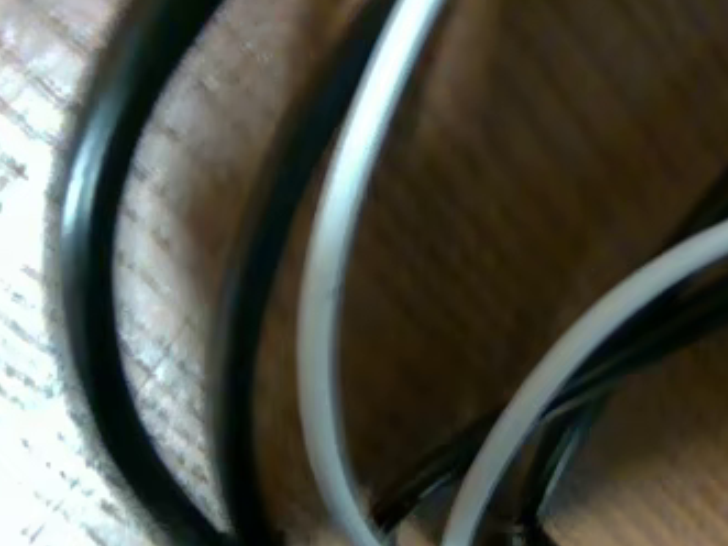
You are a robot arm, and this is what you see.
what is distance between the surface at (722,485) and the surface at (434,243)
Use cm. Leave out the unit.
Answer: 5.9
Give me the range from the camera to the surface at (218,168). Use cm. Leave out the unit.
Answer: 7.9
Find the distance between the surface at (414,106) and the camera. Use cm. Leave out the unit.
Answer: 7.9
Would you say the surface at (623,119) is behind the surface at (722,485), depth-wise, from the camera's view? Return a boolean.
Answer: false
